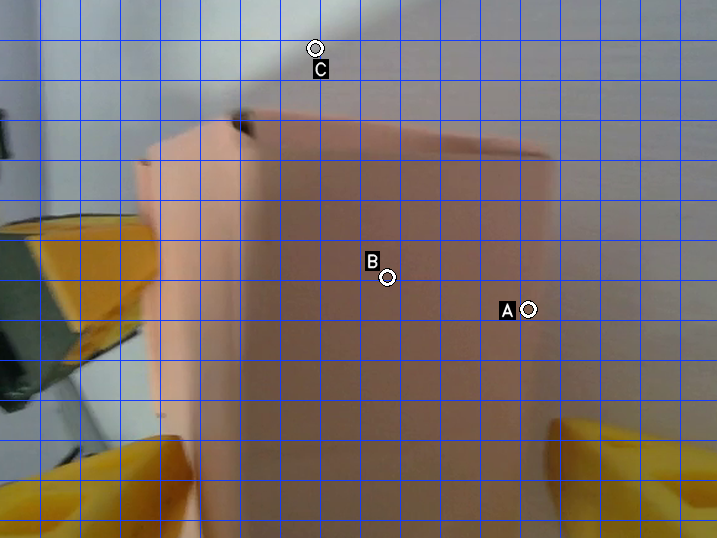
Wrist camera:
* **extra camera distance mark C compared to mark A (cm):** 8.1
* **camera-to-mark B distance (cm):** 6.3
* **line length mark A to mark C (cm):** 11.7
